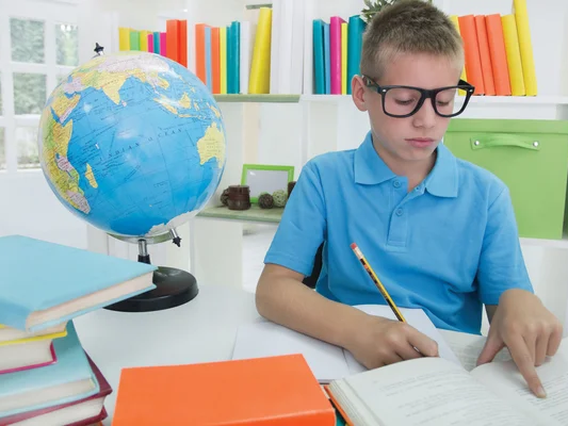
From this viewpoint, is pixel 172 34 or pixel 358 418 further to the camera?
pixel 172 34

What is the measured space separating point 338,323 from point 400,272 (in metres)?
0.36

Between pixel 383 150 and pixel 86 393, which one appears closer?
pixel 86 393

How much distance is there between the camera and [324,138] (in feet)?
7.59

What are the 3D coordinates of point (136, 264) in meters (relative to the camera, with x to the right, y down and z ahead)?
(-0.20, 0.07, 0.68)

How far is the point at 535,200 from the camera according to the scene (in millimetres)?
1724

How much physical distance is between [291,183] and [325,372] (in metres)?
1.46

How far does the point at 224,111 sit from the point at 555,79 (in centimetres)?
148

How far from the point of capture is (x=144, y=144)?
0.92 m

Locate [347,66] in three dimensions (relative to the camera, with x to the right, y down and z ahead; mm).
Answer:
(240, -550, 1904)

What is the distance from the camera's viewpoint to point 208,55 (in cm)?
208

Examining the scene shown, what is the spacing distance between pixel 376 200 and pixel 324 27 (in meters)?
1.03

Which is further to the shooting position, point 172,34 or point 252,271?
point 252,271

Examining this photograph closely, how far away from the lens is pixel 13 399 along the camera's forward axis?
0.52m

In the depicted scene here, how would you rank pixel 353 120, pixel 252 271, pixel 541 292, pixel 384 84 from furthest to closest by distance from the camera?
pixel 252 271 → pixel 353 120 → pixel 541 292 → pixel 384 84

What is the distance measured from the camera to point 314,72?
196cm

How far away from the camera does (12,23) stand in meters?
3.65

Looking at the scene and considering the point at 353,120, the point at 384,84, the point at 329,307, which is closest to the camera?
the point at 329,307

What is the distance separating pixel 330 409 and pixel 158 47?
2.03 m

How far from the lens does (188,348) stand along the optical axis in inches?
32.5

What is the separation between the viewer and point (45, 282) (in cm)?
58

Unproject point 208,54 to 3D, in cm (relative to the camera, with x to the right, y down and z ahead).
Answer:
(-31, -65, 208)

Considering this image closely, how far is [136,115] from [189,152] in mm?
116
